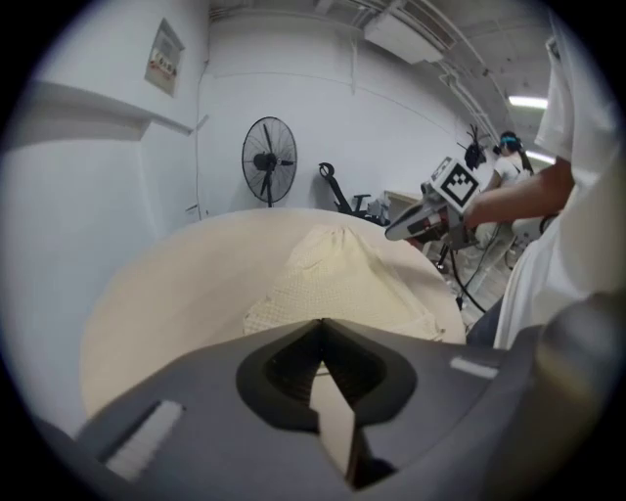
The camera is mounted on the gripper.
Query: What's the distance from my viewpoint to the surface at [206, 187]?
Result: 134.2 centimetres
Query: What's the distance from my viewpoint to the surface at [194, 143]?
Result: 102.7 centimetres
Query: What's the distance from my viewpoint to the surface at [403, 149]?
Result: 180.7 centimetres
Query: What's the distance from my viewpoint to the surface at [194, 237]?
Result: 46.0 centimetres
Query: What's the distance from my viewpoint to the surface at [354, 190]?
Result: 192.5 centimetres
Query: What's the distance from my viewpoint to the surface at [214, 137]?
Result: 114.2 centimetres
